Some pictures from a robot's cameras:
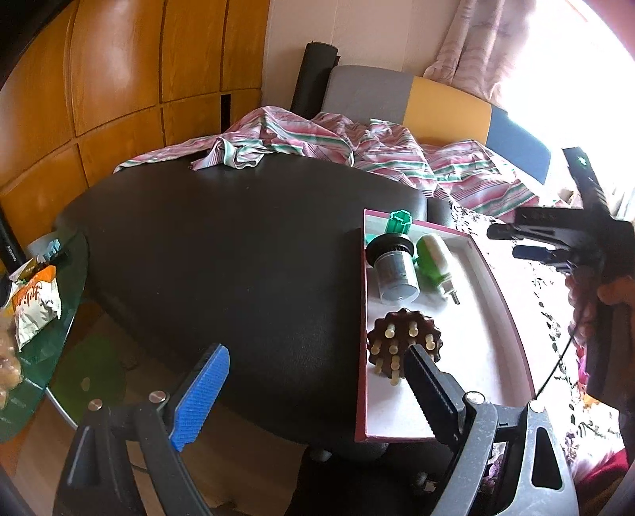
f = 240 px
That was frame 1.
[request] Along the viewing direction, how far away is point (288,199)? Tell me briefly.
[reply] The scene depth at point (288,199) is 41.3 cm.
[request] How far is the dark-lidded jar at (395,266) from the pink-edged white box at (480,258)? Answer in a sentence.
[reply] distance from the dark-lidded jar at (395,266) to the pink-edged white box at (480,258) is roughly 17.5 cm
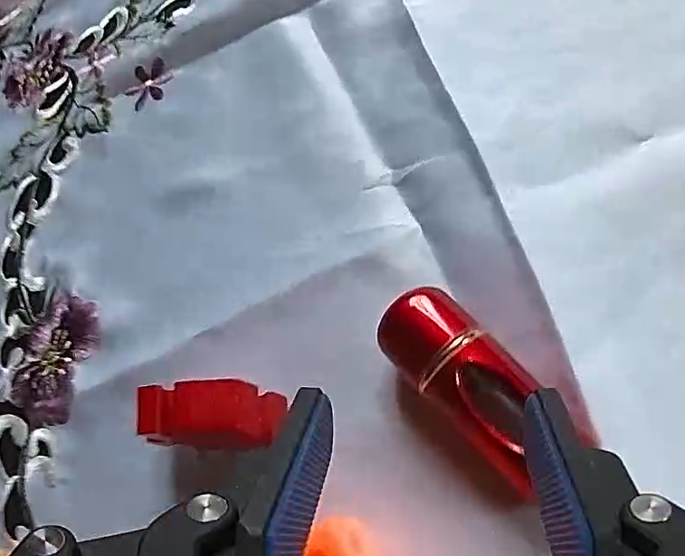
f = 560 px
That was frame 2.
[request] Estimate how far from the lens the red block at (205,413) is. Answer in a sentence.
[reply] The scene depth at the red block at (205,413) is 15.6 cm.
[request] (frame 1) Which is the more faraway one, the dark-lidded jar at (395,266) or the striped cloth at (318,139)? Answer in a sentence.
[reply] Given the dark-lidded jar at (395,266) and the striped cloth at (318,139), the farther one from the lens is the striped cloth.
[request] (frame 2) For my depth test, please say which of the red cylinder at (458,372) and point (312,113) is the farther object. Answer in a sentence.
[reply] Looking at the red cylinder at (458,372) and point (312,113), the one further back is point (312,113).
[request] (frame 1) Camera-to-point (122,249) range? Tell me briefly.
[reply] Along the camera's viewing axis, point (122,249) is 28.8 cm out.
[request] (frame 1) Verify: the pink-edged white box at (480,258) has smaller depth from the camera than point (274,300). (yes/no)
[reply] No
